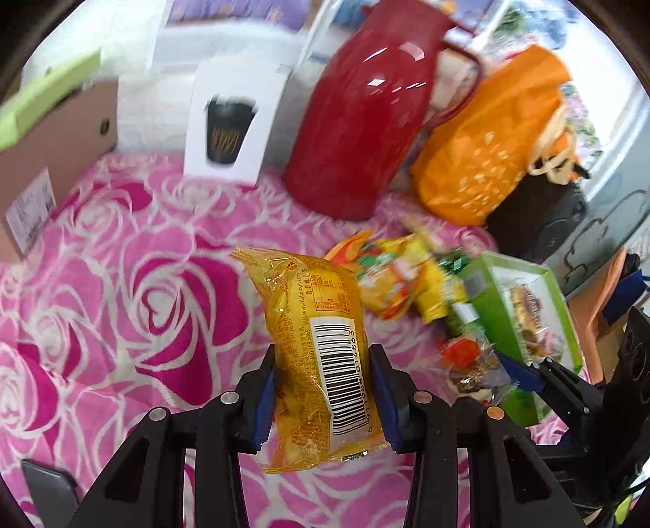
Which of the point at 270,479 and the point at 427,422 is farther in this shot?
the point at 270,479

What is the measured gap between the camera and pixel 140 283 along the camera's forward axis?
159 millimetres

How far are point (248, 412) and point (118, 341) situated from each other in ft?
0.456

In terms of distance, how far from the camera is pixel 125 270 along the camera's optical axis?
15.8 centimetres

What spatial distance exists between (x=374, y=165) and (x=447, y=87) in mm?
195

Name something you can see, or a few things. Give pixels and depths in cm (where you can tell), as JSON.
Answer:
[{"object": "green box", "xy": [556, 301]}, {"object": "pink rose cloth", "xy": [141, 292], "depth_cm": 15.6}, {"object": "yellow snack packet", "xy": [313, 324], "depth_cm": 10.2}]

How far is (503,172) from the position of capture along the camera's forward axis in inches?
12.12

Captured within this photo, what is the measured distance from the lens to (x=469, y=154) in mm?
259

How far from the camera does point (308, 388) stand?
0.095 meters

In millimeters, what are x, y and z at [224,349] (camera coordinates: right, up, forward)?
(-72, -45, 163)

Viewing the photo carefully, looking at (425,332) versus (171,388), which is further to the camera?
(425,332)

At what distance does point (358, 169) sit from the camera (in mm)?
259

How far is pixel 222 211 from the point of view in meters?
0.225

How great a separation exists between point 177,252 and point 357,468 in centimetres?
22.3

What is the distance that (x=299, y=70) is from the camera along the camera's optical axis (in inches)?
9.29

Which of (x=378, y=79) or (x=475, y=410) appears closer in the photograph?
(x=475, y=410)

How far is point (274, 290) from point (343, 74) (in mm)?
222

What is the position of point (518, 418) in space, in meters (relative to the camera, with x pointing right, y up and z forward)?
(0.204, -0.142, 0.179)
